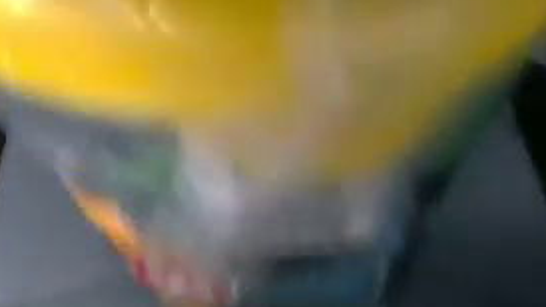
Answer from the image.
**Report the point-to-point distance between the spot at pixel (493, 258) and the spot at pixel (72, 286). In cm, please. Answer in JSON.**
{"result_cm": 15.5}

**Measure the straight-line distance from the spot at pixel (88, 274) to the spot at pixel (84, 258). In cm, please. Answer in JSON.**
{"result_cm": 0.7}

**Tell me the distance from the viewpoint to the spot at pixel (519, 196). In cm, please. Answer in JSON.**
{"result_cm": 26.1}

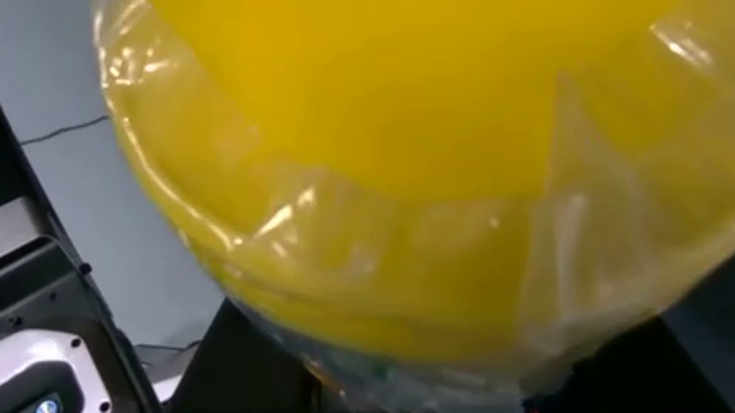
**Report the point-to-point distance between the spot at pixel (17, 165) and the spot at pixel (111, 376). In cm, please. Answer in JSON.**
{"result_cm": 23.1}

**Measure the straight-line distance from the spot at pixel (18, 394) to the spot at pixel (103, 165). In cm, please. Answer in JSON.**
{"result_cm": 122.5}

**Tell me the distance from the viewpoint to the spot at pixel (18, 394). In cm, please. Answer in JSON.**
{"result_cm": 42.7}

